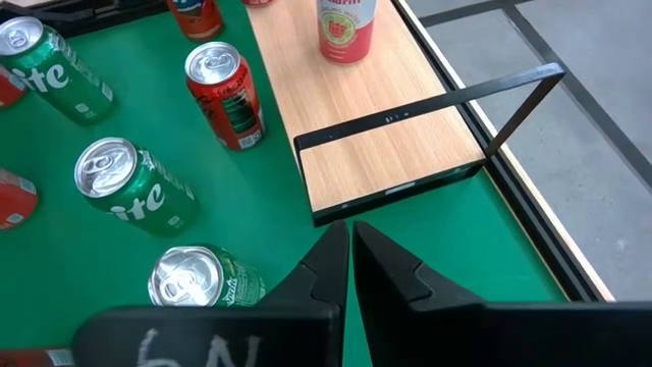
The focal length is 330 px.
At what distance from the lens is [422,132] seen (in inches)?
14.52

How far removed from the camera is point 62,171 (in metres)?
0.415

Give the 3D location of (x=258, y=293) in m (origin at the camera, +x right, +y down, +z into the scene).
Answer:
(-0.063, 0.107, 0.316)

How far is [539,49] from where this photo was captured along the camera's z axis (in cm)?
153.1

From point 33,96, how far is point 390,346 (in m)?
0.604

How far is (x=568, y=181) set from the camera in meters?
1.247

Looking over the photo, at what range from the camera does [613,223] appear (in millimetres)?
1173

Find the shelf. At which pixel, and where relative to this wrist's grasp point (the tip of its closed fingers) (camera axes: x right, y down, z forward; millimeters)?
(387, 153), offset (58, -48, 250)

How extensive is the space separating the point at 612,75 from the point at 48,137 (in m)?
1.984

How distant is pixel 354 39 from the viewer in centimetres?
37.2

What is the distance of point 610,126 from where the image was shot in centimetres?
134.9

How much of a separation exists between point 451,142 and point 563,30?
1.728m

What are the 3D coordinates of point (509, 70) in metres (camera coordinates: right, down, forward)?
(0.835, -0.493, 1.481)

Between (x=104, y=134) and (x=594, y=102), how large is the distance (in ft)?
5.776

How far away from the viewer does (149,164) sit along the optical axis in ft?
0.958

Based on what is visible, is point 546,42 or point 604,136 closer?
point 604,136

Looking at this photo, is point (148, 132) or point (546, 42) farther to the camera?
point (546, 42)
